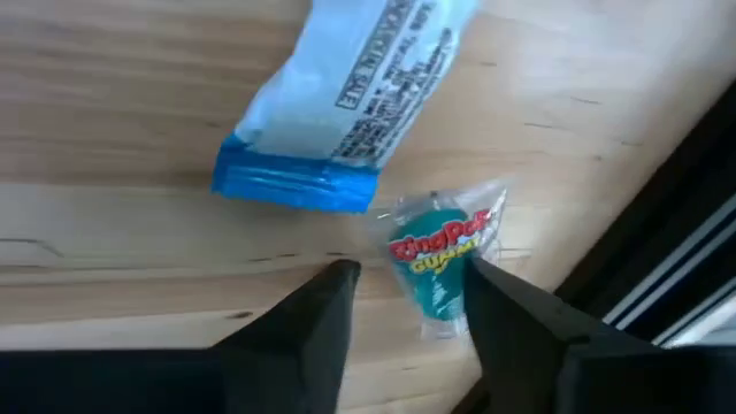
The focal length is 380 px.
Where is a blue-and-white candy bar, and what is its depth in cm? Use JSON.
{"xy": [344, 98], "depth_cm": 6.3}
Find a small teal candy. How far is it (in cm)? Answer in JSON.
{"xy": [441, 259], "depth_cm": 9.9}
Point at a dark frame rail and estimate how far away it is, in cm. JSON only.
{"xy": [679, 219], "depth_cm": 11.8}
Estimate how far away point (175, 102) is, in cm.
6.4
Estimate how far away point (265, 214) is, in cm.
8.5
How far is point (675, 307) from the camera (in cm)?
16.0
